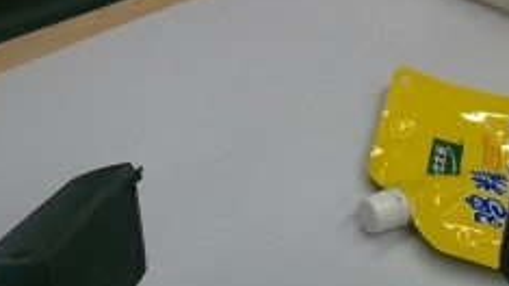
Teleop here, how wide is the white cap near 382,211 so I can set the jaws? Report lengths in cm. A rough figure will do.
2 centimetres, roughly.

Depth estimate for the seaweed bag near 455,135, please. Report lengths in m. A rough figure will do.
Its depth is about 0.30 metres.

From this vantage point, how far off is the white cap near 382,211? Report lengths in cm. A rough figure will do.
Looks like 24 centimetres.

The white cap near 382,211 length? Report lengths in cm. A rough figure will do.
It's about 3 centimetres long.

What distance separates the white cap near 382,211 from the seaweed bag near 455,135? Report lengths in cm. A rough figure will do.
~9 centimetres

